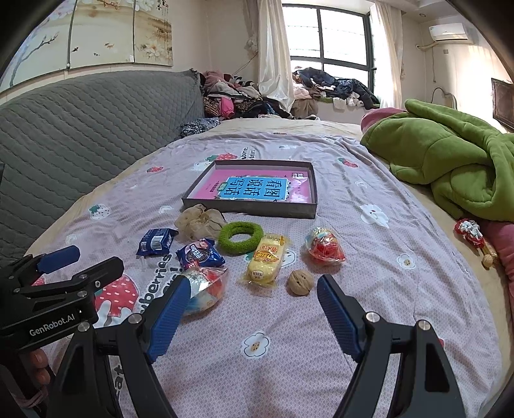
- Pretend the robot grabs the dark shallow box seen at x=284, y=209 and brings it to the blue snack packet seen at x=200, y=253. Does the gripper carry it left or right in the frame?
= left
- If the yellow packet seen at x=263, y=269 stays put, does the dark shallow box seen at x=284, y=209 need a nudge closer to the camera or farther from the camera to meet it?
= closer
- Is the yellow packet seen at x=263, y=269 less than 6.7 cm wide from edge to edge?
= Yes.
